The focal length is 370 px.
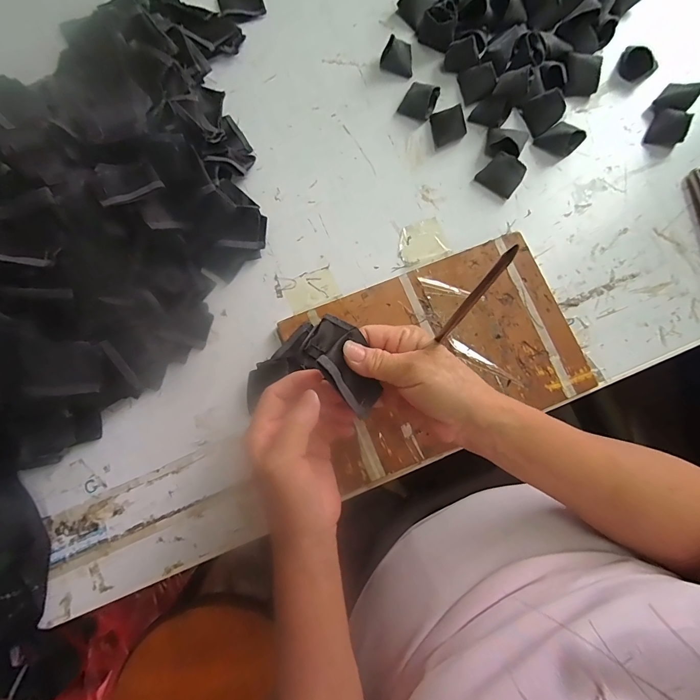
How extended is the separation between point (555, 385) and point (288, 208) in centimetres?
33.6

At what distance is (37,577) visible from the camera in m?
0.326

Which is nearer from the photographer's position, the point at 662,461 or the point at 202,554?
the point at 662,461

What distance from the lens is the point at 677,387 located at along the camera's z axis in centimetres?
82.8

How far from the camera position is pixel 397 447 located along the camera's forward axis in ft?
1.165

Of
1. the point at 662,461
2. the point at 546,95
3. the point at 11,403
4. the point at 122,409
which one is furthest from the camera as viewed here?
the point at 546,95

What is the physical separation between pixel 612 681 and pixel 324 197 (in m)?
0.438

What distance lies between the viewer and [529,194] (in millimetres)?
419

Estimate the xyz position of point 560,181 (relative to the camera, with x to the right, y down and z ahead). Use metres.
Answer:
(0.239, -0.191, 0.420)

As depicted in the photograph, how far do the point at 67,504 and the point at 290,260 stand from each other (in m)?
0.325

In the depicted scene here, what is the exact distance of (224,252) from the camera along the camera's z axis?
0.388 metres

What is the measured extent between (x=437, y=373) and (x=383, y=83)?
39.1 cm

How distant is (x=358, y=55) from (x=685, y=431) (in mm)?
1023

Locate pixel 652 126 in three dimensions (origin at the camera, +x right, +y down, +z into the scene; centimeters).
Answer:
(34.5, -25.4, 42.3)

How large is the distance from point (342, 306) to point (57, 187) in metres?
0.270

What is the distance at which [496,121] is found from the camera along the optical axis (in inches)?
16.76

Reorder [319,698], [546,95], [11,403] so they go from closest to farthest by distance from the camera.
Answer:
[319,698] → [11,403] → [546,95]

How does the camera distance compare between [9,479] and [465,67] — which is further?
[465,67]

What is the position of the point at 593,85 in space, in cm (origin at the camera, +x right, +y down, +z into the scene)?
(27.9, -30.2, 42.4)

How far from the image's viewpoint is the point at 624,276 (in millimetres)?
399

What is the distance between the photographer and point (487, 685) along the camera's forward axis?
0.208 metres

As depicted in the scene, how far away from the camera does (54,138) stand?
328mm
